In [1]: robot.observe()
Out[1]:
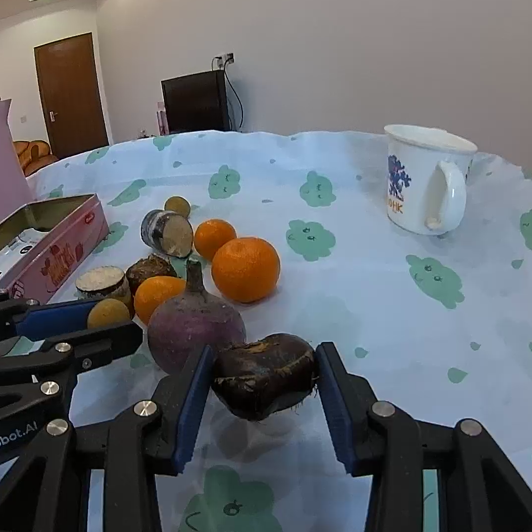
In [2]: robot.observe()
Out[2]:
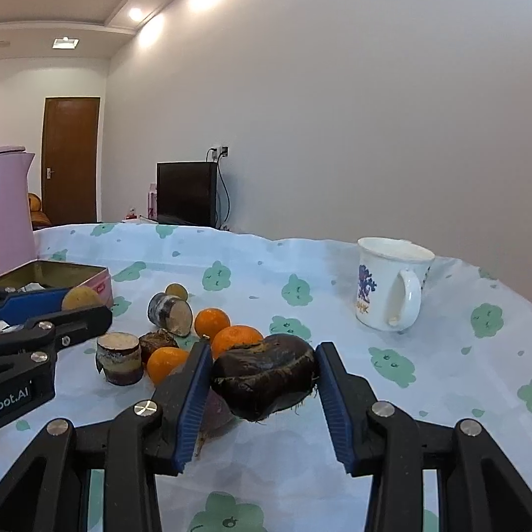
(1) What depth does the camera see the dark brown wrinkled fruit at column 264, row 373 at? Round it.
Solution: 0.10 meters.
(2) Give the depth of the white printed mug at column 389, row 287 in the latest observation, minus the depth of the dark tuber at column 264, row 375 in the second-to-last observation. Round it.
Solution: 0.22 meters.
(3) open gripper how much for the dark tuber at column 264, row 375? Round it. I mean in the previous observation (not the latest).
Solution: 0.04 meters.
